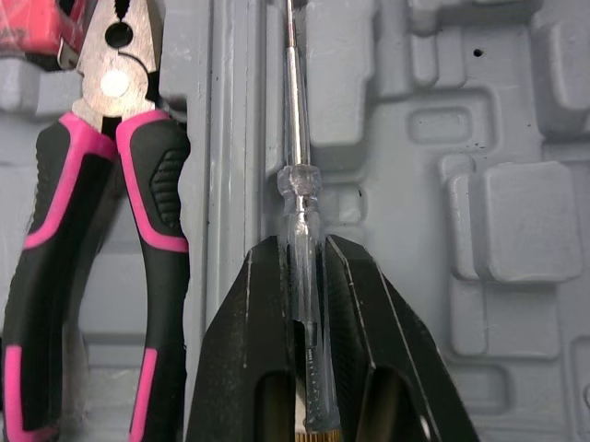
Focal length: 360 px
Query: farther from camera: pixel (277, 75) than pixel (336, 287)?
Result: Yes.
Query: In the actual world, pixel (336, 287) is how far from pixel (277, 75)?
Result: They're about 6.5 centimetres apart.
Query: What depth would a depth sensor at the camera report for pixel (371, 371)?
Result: The camera is 5.7 centimetres from pixel (371, 371).
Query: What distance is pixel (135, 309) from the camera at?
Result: It's about 11.9 centimetres away.
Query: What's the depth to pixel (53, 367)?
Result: Around 10.9 centimetres.
